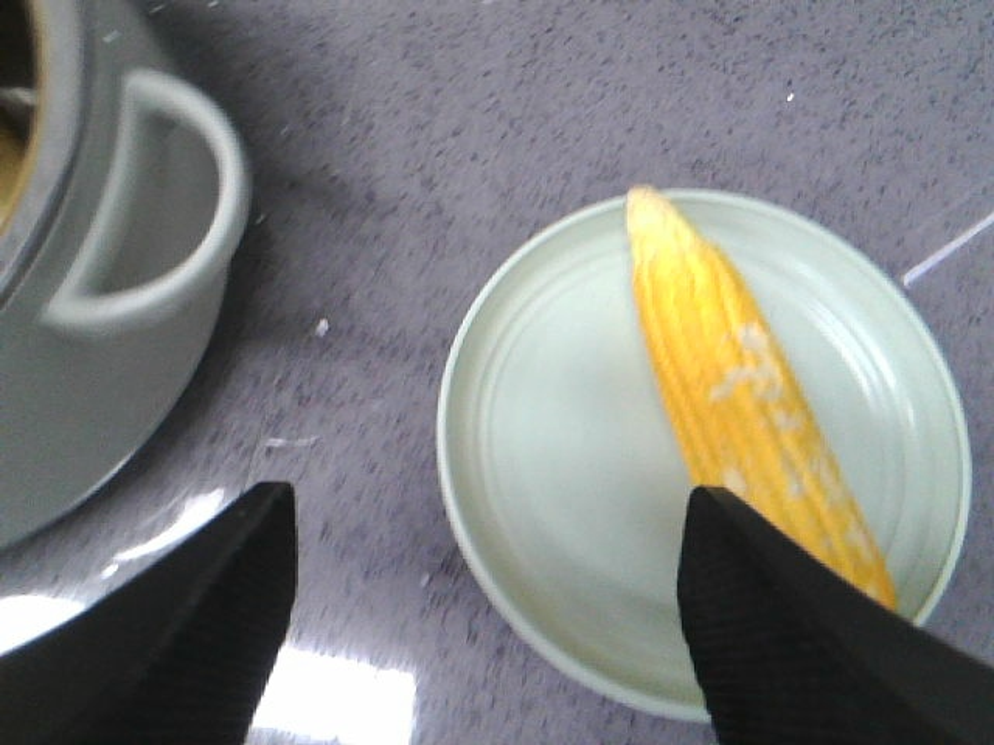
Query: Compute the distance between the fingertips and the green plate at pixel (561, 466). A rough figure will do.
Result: 7 inches
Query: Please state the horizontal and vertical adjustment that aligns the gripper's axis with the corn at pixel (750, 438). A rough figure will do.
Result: right 3 inches, down 2 inches
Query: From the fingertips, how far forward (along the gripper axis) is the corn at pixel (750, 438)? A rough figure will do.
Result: 5 inches
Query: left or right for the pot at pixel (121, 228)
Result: left
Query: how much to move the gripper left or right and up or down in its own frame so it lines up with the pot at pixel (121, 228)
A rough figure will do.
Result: left 4 inches, up 1 inch
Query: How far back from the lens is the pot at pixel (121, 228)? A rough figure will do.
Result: 8 inches
